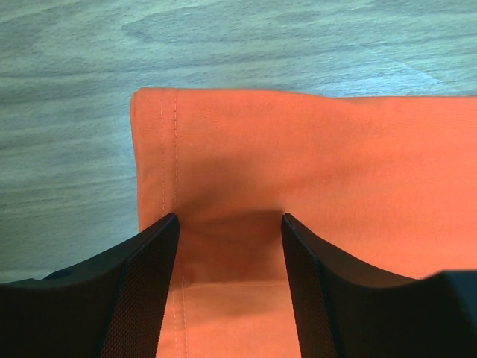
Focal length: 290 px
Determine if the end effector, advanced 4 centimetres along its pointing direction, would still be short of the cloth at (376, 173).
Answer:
no
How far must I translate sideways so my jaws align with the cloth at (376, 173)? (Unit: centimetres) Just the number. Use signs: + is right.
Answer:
+7.5
